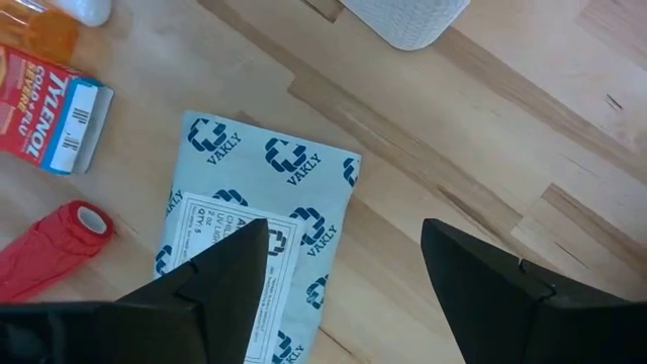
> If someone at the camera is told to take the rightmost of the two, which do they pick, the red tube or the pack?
the pack
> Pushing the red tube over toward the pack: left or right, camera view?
right
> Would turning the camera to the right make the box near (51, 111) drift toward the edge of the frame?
yes
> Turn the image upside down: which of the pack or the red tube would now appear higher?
the red tube
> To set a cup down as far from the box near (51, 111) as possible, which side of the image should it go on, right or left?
right
